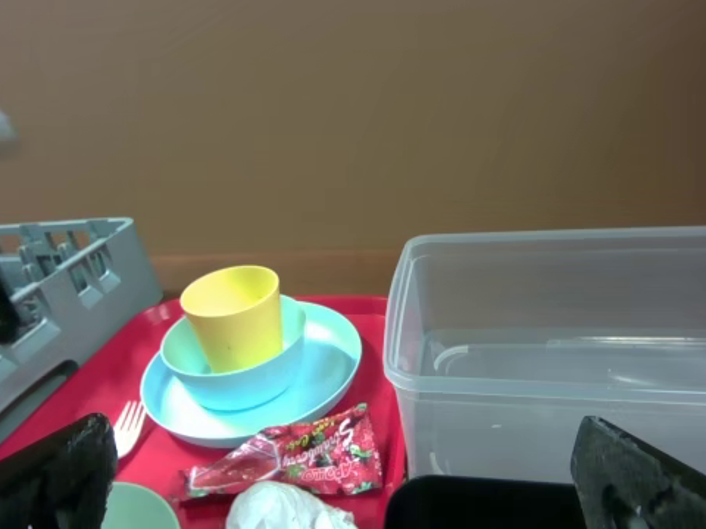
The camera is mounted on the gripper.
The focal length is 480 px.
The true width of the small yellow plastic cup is 2.5 inches.
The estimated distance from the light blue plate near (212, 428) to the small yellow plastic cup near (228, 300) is 3.7 inches.
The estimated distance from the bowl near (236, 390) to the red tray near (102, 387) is 6.1 inches.
